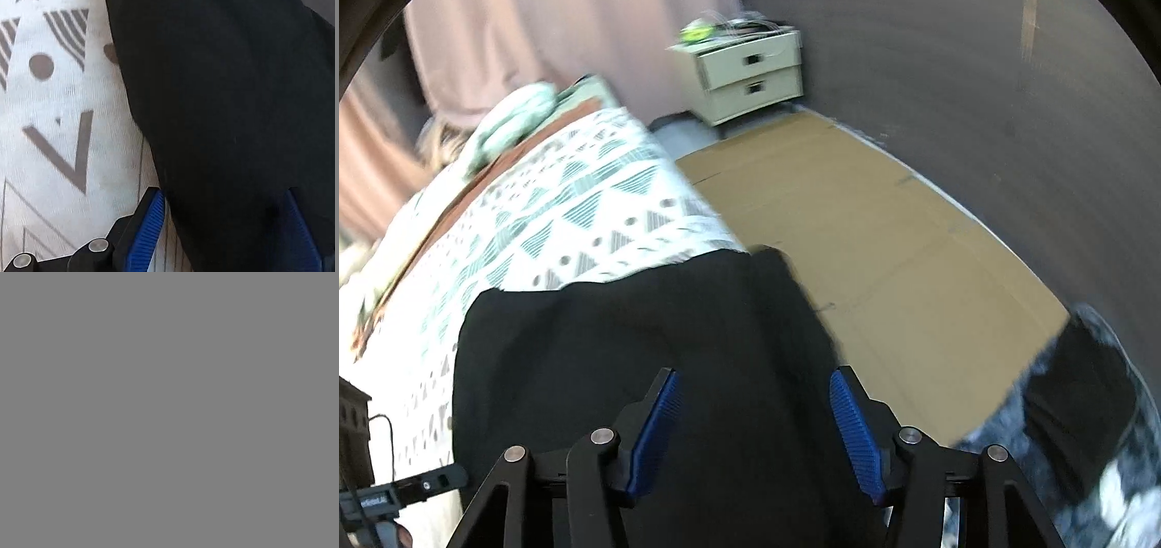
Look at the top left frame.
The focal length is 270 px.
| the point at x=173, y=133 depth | 4.6 in |
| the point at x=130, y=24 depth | 5.0 in |
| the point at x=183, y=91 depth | 4.7 in |
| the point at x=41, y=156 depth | 4.3 in |
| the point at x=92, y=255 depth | 3.0 in |
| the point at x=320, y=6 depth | 34.4 in |
